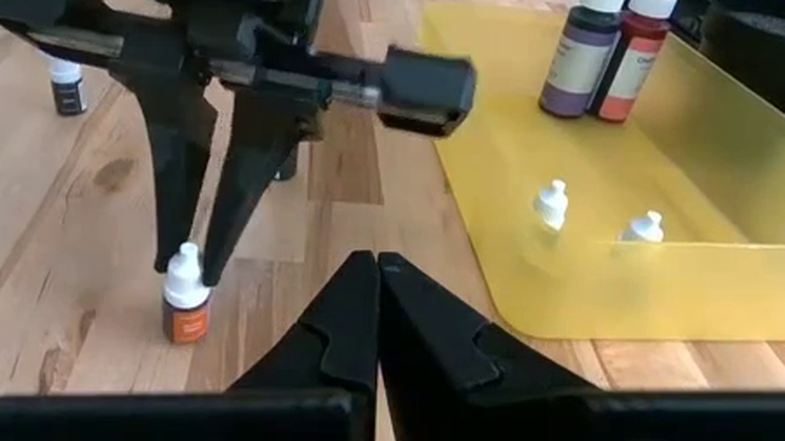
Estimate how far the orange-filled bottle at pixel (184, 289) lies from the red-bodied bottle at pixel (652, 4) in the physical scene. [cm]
Around 36.4 cm.
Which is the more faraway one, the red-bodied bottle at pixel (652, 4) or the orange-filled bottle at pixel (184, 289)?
It would be the red-bodied bottle.
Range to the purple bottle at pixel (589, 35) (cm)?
Around 39.4 cm.
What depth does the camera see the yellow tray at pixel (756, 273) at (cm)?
23.2 cm from the camera.
